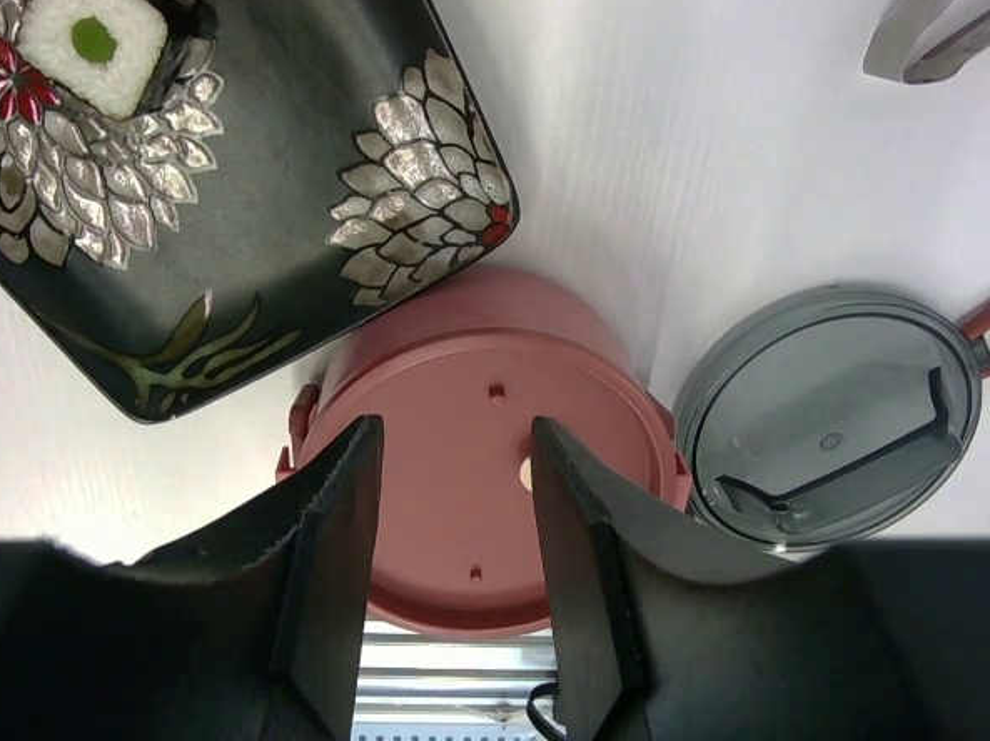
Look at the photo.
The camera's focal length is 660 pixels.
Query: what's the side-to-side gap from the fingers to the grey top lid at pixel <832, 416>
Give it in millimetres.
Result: right by 176 mm
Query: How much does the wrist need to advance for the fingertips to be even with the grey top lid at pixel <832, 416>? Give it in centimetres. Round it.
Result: 9 cm
